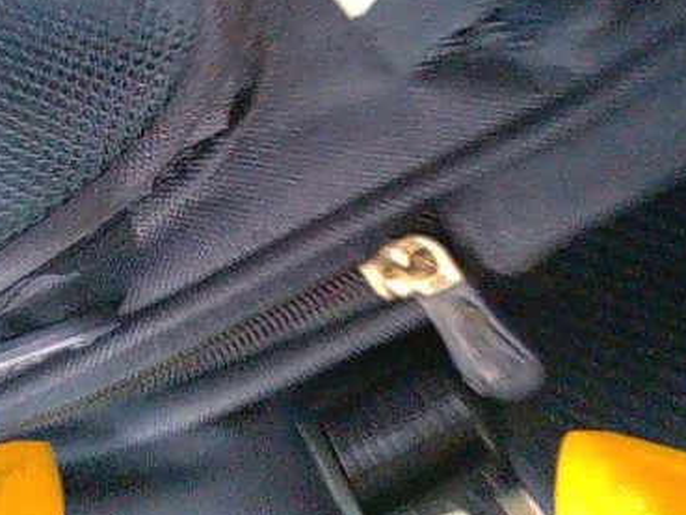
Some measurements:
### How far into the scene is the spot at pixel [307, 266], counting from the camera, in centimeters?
13.1cm.

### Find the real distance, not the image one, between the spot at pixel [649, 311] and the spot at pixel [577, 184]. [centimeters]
2.8cm.

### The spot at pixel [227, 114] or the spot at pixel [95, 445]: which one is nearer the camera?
The spot at pixel [227, 114].

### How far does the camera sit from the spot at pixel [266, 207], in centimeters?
12.5cm.

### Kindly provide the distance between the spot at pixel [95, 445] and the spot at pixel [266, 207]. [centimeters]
6.0cm.

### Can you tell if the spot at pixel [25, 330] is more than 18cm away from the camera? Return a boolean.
False

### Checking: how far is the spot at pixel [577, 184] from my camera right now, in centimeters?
12.7cm.

